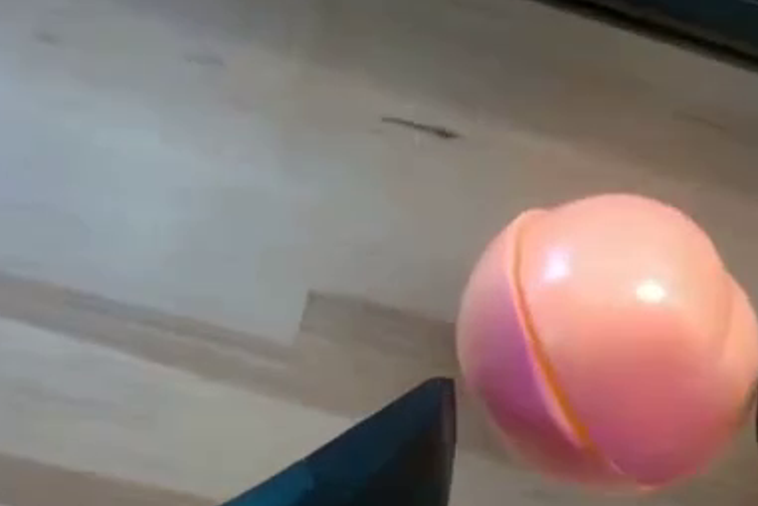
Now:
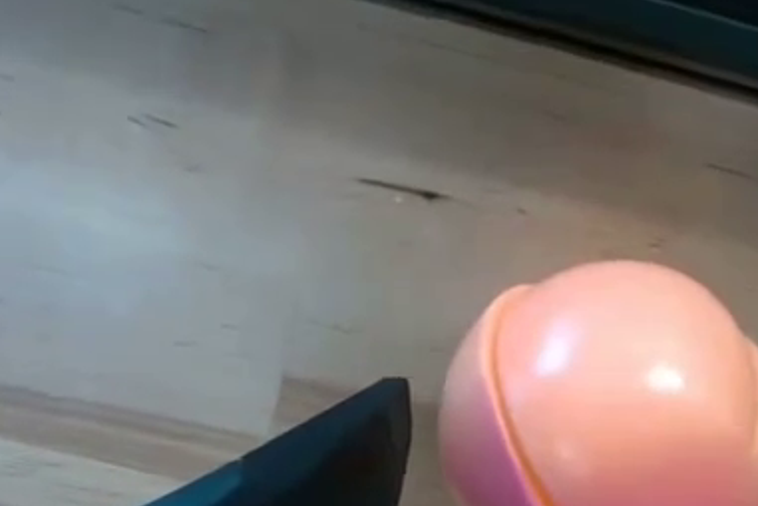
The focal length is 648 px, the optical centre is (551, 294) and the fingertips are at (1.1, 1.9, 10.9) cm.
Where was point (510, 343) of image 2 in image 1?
[531, 254]
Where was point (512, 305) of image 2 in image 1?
[531, 224]
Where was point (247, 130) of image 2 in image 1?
[288, 71]
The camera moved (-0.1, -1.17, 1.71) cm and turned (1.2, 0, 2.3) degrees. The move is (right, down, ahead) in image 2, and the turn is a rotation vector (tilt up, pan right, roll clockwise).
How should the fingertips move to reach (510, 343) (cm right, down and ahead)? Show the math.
Match in image 1: (531, 254)
Lens distortion: small
Corrected for the turn = (531, 254) rotated by (-1.2, 0, -2.3) degrees = (530, 268)
Disparity in y = 268 − 343 = -75 px
Pixels from centre = 268 − 294 = -26 px
Depth = (focal length × move down − pixels from centre × move ahead) / disparity = (648 × (-1.17) − (-26) × 1.71) / (-75) = (-758.16 − (-44.46)) / (-75) = -713.7 / (-75) = 9.5 cm
Right of the camera = (x − centre x) × depth / focal length = (510 − 551) × 9.5 / 648 = -0.6 cm
Down from the camera = (y − centre y) × depth / focal length = (343 − 294) × 9.5 / 648 = 0.7 cm
Offset = (right, down, depth) − fingertips = (-0.6, 0.7, 9.5) − (1.1, 1.9, 10.9) = (-1.7, -1.2, -1.4) cm
If I closed now, would that point be between the fingertips? maybe
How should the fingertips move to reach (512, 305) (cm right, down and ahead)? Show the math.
Match in image 1: (531, 224)
Lens distortion: small
Corrected for the turn = (531, 224) rotated by (-1.2, 0, -2.3) degrees = (529, 239)
Disparity in y = 239 − 305 = -66 px
Pixels from centre = 239 − 294 = -55 px
Depth = (focal length × move down − pixels from centre × move ahead) / disparity = (648 × (-1.17) − (-55) × 1.71) / (-66) = (-758.16 − (-94.05)) / (-66) = -664.11 / (-66) = 10.1 cm
Right of the camera = (x − centre x) × depth / focal length = (512 − 551) × 10.1 / 648 = -0.6 cm
Down from the camera = (y − centre y) × depth / focal length = (305 − 294) × 10.1 / 648 = 0.2 cm
Offset = (right, down, depth) − fingertips = (-0.6, 0.2, 10.1) − (1.1, 1.9, 10.9) = (-1.7, -1.7, -0.8) cm
If I closed now, would that point be between the fingertips? no
